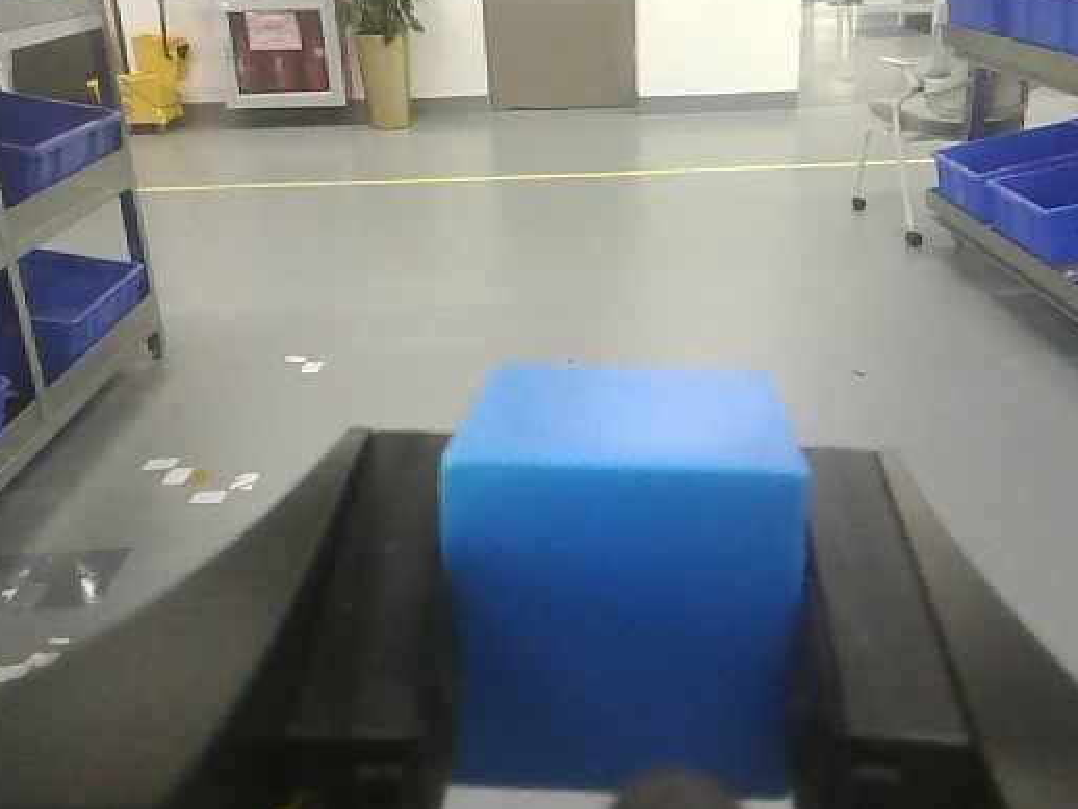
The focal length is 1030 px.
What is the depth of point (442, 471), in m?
0.091
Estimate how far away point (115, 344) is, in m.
2.486
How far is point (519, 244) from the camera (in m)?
3.606
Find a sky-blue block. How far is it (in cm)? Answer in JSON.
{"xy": [625, 504], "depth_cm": 8.9}
